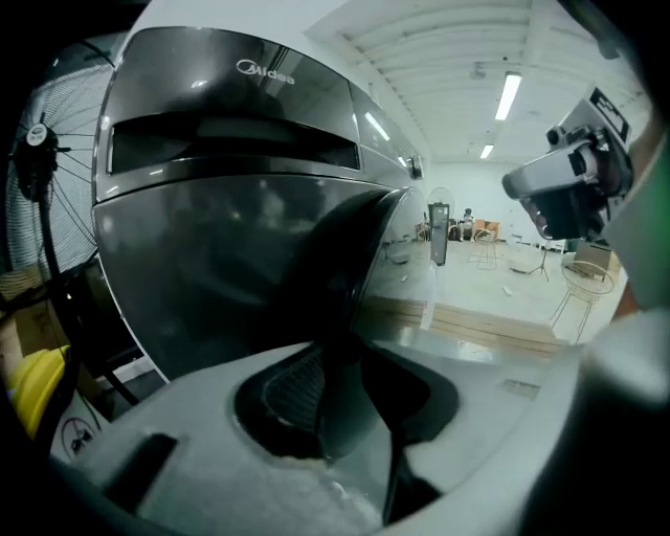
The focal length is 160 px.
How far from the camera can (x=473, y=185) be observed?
3.472 metres

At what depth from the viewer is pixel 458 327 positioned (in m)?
1.027

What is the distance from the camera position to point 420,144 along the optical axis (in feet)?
10.612

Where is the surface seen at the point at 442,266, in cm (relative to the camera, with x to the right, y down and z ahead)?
(171.7, 1.4, 234.4)

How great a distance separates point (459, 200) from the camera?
3921mm

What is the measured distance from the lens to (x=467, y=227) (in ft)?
13.264

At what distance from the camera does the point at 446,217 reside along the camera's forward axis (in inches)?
86.62

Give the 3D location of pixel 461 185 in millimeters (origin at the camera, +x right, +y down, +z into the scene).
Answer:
(3690, -2409, 3754)

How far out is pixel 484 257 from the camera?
253.2cm

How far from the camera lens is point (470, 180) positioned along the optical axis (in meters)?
3.517

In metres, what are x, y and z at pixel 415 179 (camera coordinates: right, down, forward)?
(0.188, -0.212, 0.338)

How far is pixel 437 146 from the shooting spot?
341.7 centimetres
